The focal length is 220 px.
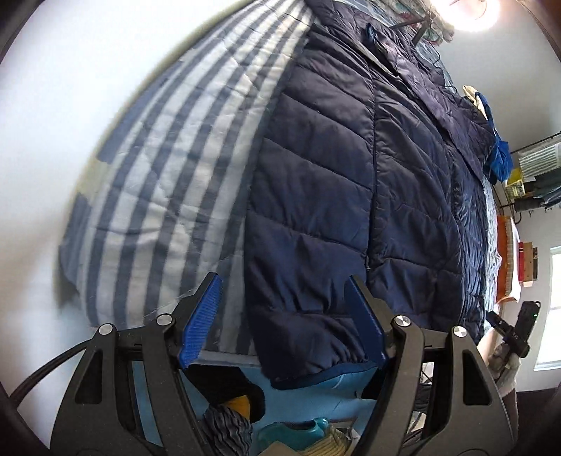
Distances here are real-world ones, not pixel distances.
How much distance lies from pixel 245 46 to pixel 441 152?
33.3cm

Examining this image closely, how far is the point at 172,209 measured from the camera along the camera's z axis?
0.432 ft

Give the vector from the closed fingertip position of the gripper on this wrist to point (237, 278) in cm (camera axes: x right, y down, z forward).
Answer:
(-3.0, 0.5, 1.0)

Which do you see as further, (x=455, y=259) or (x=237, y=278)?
(x=455, y=259)

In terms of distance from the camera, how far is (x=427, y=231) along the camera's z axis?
0.673 ft

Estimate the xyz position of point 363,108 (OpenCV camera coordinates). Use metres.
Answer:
(0.094, -0.129, 0.209)

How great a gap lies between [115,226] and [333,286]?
0.529 feet

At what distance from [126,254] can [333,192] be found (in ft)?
0.530

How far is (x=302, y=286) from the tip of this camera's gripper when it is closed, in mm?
19

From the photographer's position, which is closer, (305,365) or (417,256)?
(305,365)

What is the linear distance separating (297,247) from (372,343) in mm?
87

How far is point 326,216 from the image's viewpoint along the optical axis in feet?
0.527

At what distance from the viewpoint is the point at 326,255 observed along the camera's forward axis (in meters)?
0.153

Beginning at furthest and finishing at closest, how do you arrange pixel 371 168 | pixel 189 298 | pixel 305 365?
pixel 371 168 → pixel 305 365 → pixel 189 298

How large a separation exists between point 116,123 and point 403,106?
34.5cm

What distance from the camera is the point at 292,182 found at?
0.153 metres

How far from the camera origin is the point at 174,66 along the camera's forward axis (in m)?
0.149

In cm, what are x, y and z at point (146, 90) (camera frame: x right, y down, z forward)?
(-12.3, -11.8, 13.6)

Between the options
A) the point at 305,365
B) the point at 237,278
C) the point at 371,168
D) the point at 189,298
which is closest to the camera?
the point at 189,298

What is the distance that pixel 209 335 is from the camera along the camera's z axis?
0.125 m

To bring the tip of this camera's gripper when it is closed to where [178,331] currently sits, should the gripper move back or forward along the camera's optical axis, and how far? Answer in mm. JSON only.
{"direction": "back", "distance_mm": 65}

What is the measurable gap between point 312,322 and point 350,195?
4.22 inches

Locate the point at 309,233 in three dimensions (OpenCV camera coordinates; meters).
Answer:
(0.020, 0.009, 0.152)

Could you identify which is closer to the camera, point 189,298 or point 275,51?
point 189,298

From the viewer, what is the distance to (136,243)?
0.381 feet

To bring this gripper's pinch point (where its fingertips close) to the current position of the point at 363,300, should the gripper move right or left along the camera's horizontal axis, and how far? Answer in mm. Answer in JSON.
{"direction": "right", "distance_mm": 36}

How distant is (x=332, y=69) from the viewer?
0.202 meters
